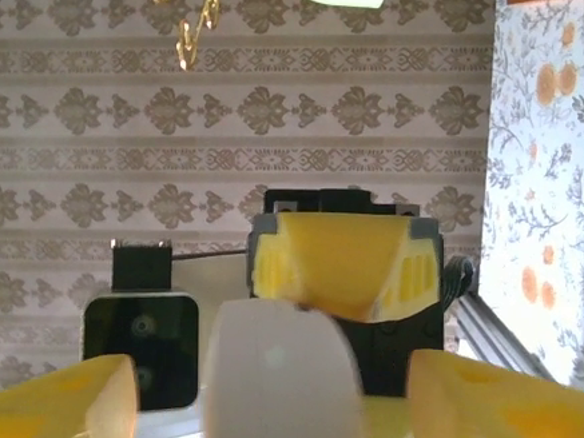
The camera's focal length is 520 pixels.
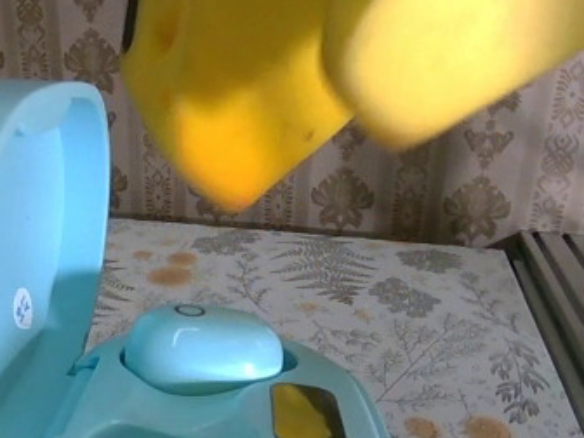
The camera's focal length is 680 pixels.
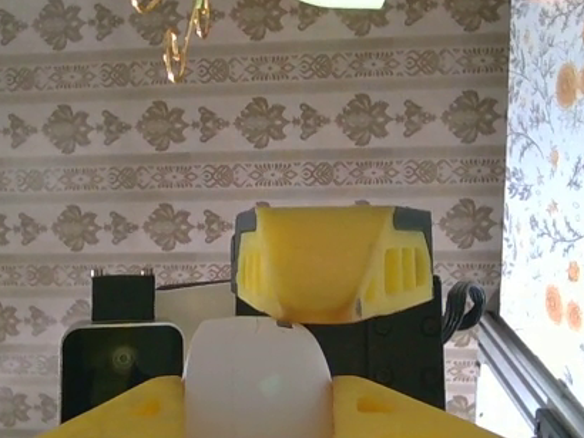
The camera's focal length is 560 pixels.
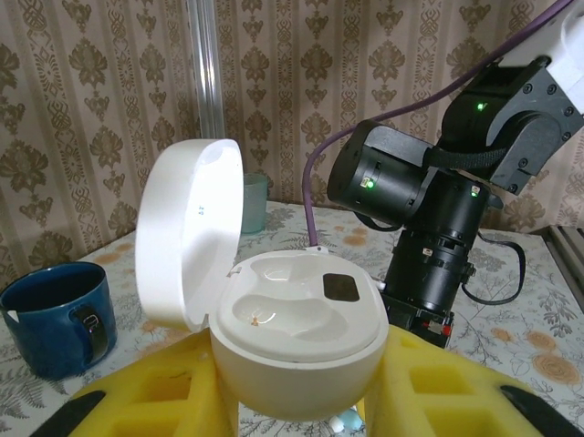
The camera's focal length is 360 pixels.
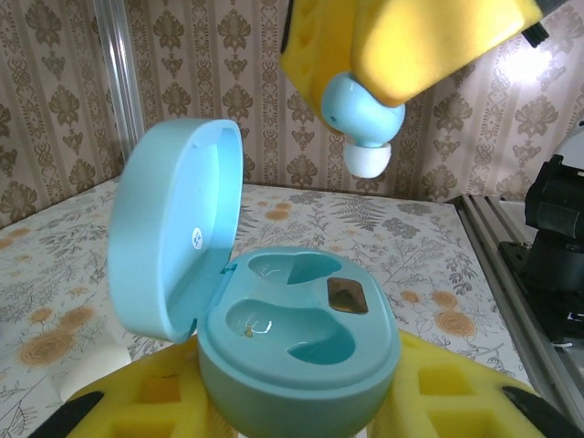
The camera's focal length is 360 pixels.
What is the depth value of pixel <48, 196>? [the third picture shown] 77.0 cm
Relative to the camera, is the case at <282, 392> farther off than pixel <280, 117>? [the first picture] nope
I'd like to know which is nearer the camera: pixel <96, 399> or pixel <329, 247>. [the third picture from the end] pixel <329, 247>
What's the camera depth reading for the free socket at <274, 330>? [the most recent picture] 7.2 cm
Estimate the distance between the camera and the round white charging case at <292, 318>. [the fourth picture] 7.4 cm
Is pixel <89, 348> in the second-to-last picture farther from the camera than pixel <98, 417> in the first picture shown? yep
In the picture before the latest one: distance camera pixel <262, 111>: 80.6 cm
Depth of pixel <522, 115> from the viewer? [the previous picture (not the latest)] 23.8 cm
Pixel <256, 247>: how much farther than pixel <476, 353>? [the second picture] 17.3 cm
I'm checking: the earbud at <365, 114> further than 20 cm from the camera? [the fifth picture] nope
